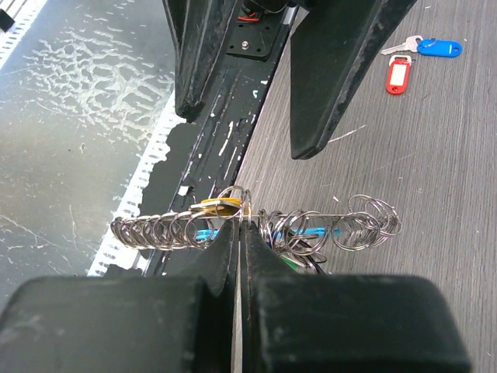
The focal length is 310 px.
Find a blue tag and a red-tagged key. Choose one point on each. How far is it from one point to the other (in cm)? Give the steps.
Blue tag: pixel (429, 47), depth ≈ 37.2 cm
Red-tagged key: pixel (399, 64), depth ≈ 36.9 cm
Offset in the image plane ≈ 4.4 cm
Depth offset = 37.2 − 36.9 = 0.3 cm
Total distance = √(offset in the image plane² + depth offset²) = √(4.4² + 0.3²) = 4.4 cm
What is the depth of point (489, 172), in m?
0.31
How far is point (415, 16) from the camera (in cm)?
39.6
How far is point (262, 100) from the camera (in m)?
0.39
